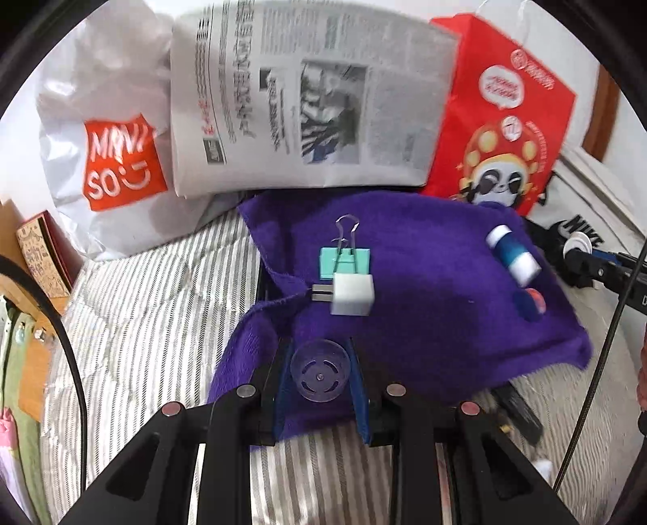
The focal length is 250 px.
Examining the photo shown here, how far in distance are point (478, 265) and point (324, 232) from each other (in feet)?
0.584

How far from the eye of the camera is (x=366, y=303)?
175 mm

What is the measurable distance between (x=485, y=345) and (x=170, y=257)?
0.318m

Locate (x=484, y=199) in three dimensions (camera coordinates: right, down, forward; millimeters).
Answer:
(221, -107, 268)

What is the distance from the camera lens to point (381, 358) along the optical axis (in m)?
0.170

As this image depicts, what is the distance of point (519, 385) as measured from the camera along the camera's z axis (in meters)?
0.155

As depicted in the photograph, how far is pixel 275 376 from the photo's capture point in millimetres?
84

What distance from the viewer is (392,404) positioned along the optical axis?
6.9 cm

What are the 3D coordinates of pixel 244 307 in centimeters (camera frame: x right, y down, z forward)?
(-6.2, 2.4, 19.7)

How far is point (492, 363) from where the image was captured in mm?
167

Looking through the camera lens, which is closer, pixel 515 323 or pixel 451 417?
pixel 451 417

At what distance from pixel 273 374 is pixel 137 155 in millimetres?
176

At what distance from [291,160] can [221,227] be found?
115mm

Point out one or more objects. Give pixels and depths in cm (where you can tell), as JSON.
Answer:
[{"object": "small clear plastic cap", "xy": [320, 376]}, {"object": "white shopping bag", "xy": [105, 162]}, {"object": "teal binder clip", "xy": [345, 261], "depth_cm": 20.8}, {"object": "bed", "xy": [154, 307], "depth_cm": 18.8}, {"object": "white plug adapter", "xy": [353, 295], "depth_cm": 17.2}, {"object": "folded newspaper", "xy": [307, 101], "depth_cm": 17.7}]

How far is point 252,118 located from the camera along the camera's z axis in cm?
16.2

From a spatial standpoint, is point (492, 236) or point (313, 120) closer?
point (313, 120)

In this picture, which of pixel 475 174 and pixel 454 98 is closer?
pixel 454 98

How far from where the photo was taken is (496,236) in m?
0.244
